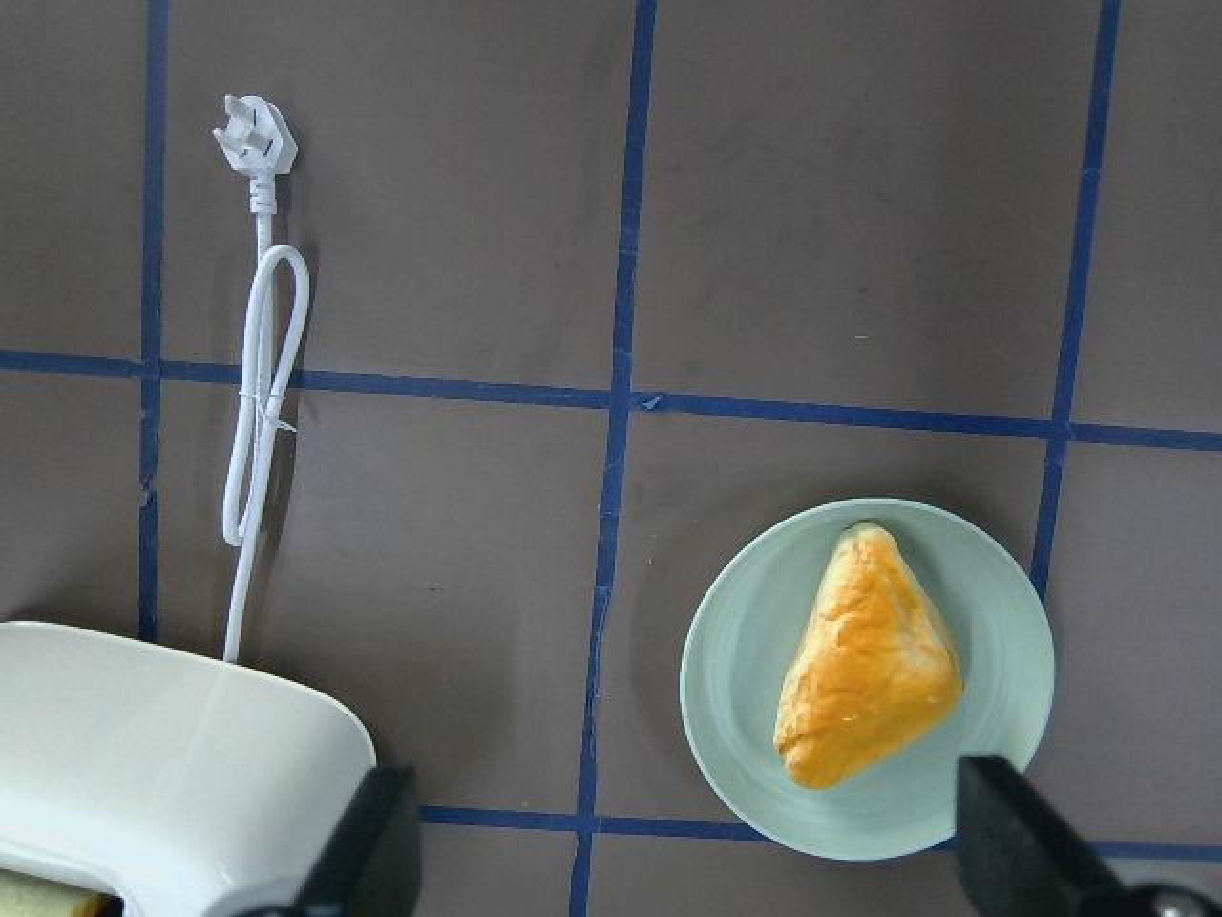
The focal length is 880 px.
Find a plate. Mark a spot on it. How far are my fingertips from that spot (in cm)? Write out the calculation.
Where the fingertips would meet: pixel (682, 784), depth ~ 16.0 cm
Plate: pixel (892, 810), depth ~ 49.0 cm
Forward = object depth - fingertip depth = 49.0 - 16.0 = 33.0 cm
Right of the fingertips ~ 13.9 cm
Down from the fingertips ~ 13.9 cm
Distance = sqrt(forward**2 + right**2 + down**2) = sqrt(33.0**2 + 13.9**2 + 13.9**2) = 38.4 cm
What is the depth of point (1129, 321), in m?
0.468
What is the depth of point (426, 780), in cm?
49.1
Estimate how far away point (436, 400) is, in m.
0.465
